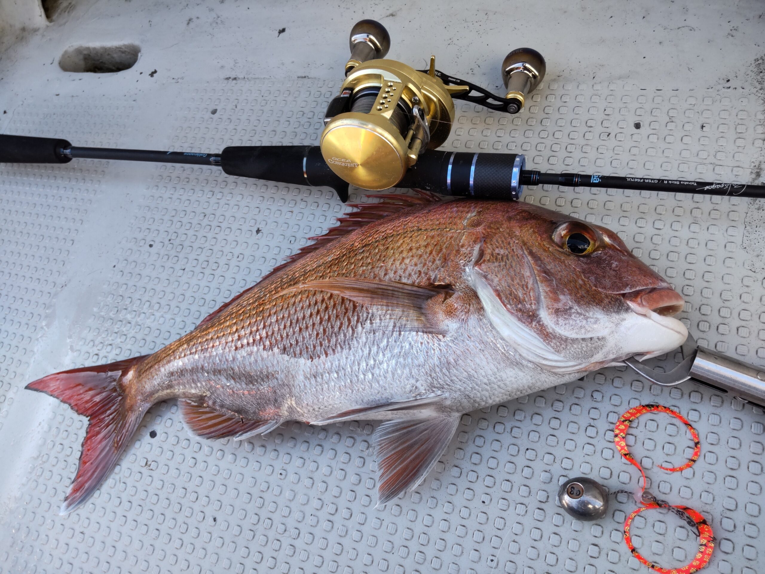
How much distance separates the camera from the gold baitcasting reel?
Roughly 0.356 m
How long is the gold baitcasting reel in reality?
Roughly 0.128 m
